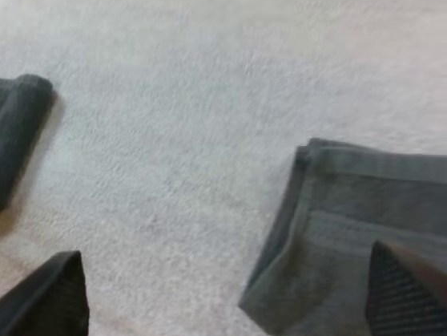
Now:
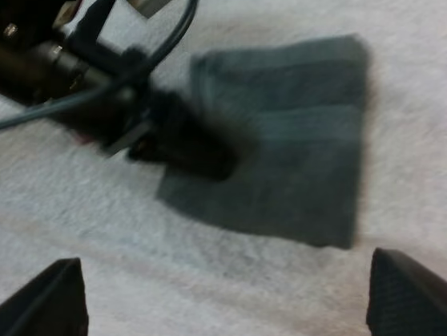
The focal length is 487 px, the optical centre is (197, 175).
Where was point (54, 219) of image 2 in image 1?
[141, 317]
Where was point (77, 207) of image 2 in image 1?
[165, 307]
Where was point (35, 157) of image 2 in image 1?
[127, 244]
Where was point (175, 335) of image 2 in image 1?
out of view
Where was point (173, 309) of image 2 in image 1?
out of view
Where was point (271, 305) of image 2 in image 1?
out of view
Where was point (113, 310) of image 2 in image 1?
out of view
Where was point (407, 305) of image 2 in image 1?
on the gripper
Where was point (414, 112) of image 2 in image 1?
out of view
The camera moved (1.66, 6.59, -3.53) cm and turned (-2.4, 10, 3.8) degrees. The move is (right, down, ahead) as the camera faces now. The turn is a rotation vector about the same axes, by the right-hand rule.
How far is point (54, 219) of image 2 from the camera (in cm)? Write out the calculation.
In image 1: (141, 317)
Lens distortion: small
With the camera's turn undone = (141, 317) rotated by (2.4, -10, -3.8) degrees = (63, 306)
Shift in y = 306 − 219 = 87 px
Pixels from centre = 306 − 175 = 131 px
Depth = (focal length × move down − pixels from centre × move ahead) ÷ shift = (487 × 6.59 − 131 × (-3.53)) ÷ 87 = (3209.33 − (-462.43)) ÷ 87 = 3671.76 ÷ 87 = 42.2 cm
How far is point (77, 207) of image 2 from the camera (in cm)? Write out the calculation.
In image 1: (165, 307)
Lens distortion: small
With the camera's turn undone = (165, 307) rotated by (2.4, -10, -3.8) degrees = (87, 293)
Shift in y = 293 − 207 = 86 px
Pixels from centre = 293 − 175 = 118 px
Depth = (focal length × move down − pixels from centre × move ahead) ÷ shift = (487 × 6.59 − 118 × (-3.53)) ÷ 86 = (3209.33 − (-416.54)) ÷ 86 = 3625.87 ÷ 86 = 42.2 cm
